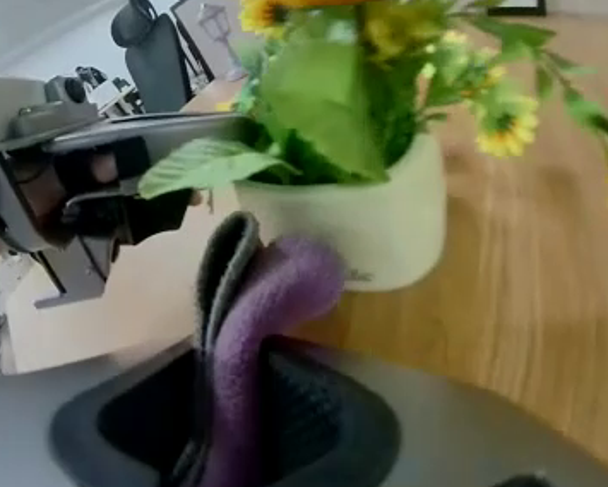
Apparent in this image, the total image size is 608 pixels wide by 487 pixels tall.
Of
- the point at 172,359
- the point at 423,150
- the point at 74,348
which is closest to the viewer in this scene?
the point at 172,359

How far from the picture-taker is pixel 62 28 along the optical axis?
7.896ft

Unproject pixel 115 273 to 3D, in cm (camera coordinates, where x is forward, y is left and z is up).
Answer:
(23.4, 20.3, -4.0)

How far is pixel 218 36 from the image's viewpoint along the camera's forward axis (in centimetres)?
44.4

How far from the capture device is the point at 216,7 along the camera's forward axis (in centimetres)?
39.9

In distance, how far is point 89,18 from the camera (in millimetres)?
2691

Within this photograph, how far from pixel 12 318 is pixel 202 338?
0.436 m

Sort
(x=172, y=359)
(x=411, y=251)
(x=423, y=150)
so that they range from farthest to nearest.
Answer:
(x=411, y=251) > (x=423, y=150) > (x=172, y=359)

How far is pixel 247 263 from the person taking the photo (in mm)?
104

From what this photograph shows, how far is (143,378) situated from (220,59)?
0.796 m

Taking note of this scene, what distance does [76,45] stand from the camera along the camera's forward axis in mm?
2778

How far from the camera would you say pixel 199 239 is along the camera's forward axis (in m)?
0.229

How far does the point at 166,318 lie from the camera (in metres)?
0.185

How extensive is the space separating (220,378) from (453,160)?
0.702 ft

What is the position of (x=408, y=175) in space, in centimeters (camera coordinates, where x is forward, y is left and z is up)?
(10.6, -4.4, 2.7)

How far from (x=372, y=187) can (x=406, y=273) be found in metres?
0.063

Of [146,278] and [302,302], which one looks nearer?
[302,302]

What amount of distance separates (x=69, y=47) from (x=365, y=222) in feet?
20.759

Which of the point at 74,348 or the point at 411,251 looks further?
the point at 74,348

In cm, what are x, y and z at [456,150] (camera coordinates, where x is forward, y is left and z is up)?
(20.0, -12.8, 7.1)

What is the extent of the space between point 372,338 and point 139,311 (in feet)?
0.609

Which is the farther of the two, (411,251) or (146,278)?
(146,278)

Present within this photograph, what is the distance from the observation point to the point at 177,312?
18.6 cm
